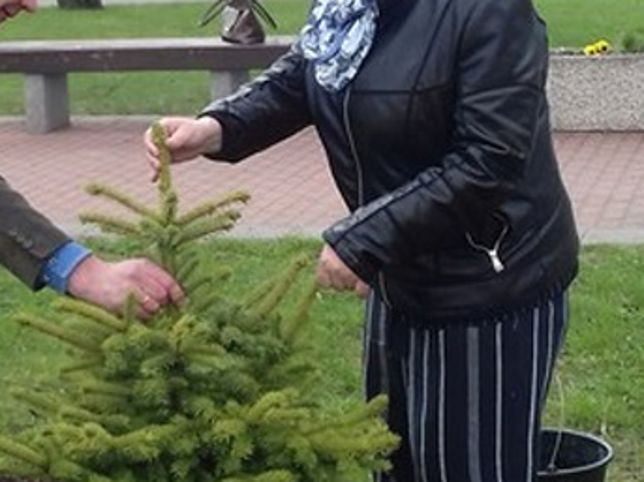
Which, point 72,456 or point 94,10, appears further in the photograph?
point 94,10

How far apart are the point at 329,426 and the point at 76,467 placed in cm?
49

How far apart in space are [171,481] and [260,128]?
958mm

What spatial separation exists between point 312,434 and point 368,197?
57 cm

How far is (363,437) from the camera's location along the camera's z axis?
10.1 feet

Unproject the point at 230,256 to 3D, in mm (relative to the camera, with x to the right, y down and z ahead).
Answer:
(-436, 71, 7611)

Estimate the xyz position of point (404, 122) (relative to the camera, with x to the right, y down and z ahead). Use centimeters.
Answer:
(16, -23, 317)

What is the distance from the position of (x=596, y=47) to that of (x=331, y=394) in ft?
20.0

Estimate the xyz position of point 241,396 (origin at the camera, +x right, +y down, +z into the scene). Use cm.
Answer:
(-15, 29, 303)

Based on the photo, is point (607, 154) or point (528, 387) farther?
point (607, 154)

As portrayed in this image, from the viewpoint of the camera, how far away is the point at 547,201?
3.31 meters

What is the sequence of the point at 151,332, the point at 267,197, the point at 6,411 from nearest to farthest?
1. the point at 151,332
2. the point at 6,411
3. the point at 267,197

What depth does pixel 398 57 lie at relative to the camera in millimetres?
3146

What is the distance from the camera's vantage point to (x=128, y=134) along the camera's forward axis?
11.6 meters

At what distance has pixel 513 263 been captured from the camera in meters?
3.27

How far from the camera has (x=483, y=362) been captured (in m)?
3.32

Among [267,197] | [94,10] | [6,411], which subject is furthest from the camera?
[94,10]

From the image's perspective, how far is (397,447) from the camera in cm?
342

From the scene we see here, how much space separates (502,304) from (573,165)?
22.0 feet

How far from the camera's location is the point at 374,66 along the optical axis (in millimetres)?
3182

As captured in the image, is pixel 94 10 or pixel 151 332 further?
pixel 94 10

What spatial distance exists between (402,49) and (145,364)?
79 centimetres

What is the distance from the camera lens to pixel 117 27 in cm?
1774
